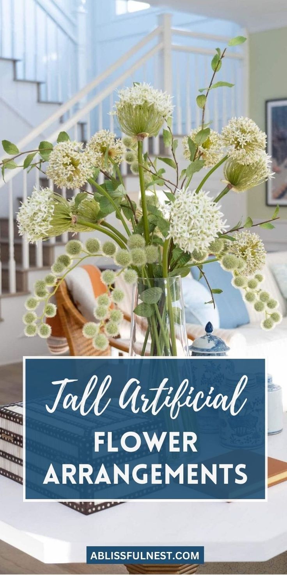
the ginger jar lid range from camera - 2.54 meters
range to the clear glass vase at 158,318 - 2.28 meters
which nearer the blue and white porcelain canister at 274,408 or the light blue pillow at 226,298 - The blue and white porcelain canister
